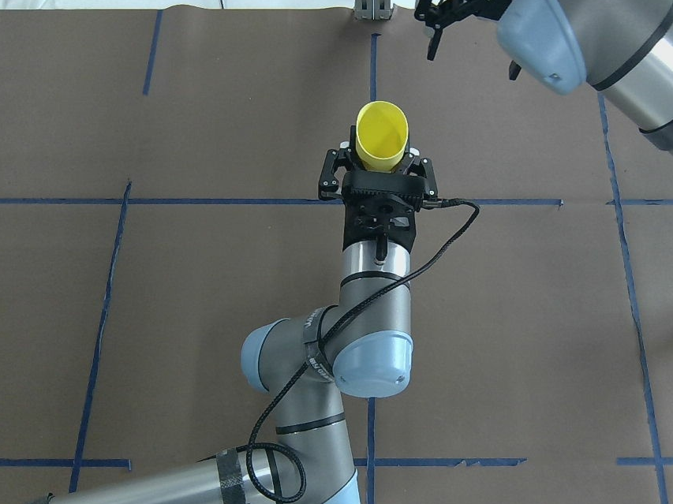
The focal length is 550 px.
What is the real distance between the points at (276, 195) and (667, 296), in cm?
63.3
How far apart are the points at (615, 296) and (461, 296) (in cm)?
23.7
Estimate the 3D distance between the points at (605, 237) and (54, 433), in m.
0.863
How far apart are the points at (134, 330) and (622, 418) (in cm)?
72.1
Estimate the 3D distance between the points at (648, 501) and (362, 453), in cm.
39.0
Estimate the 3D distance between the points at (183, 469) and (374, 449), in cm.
29.2
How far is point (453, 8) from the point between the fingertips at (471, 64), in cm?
7.6
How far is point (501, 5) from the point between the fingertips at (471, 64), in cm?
8.3
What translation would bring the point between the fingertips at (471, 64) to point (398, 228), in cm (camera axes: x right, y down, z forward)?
-8.0, 17.8, -0.2
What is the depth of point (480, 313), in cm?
83.1
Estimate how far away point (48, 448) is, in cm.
75.9
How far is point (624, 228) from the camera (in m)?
0.885
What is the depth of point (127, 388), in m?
0.789
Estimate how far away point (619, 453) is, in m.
0.762
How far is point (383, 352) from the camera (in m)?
0.519
